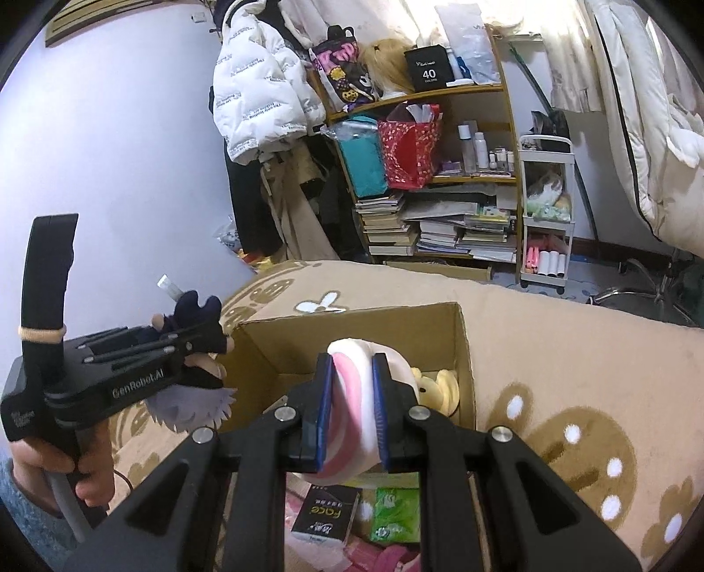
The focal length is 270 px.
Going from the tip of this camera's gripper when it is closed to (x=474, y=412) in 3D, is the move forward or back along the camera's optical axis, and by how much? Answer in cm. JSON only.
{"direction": "forward", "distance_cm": 2.0}

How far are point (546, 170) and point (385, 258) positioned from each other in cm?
81.7

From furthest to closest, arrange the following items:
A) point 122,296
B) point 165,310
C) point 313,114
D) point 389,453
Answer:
point 165,310
point 122,296
point 313,114
point 389,453

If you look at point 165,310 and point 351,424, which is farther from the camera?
point 165,310

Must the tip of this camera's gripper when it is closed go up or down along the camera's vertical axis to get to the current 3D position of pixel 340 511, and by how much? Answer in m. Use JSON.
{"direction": "down", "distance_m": 0.154}

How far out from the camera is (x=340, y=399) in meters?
0.10

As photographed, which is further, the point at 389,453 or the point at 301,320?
the point at 301,320

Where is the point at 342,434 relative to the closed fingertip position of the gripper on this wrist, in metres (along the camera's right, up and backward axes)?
(-0.005, -0.019, 0.033)

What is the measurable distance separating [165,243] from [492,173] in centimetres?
139.4

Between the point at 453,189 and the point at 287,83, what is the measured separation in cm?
72.5

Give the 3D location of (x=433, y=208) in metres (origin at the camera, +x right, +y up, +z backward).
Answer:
(0.323, 0.328, -1.007)

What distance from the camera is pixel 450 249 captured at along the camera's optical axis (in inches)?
41.14

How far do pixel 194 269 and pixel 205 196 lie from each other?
367mm

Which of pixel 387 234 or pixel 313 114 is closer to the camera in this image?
pixel 313 114

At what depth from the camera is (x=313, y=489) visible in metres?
0.21

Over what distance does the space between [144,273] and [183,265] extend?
20.9 cm

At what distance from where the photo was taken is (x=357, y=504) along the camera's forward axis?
19.2 centimetres

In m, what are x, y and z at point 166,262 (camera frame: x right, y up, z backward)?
(-0.867, 0.136, -1.057)

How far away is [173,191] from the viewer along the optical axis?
1.01 meters

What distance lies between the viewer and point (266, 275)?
2.202ft

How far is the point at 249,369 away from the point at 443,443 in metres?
0.29

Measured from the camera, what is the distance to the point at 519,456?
0.165 ft

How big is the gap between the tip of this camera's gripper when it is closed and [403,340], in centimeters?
14.3

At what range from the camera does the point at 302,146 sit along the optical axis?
1039 mm

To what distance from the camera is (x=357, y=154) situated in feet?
2.98

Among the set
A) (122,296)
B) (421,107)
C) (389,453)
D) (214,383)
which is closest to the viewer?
(389,453)

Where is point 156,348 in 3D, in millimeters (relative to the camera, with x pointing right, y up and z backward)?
(-116, -33, -128)
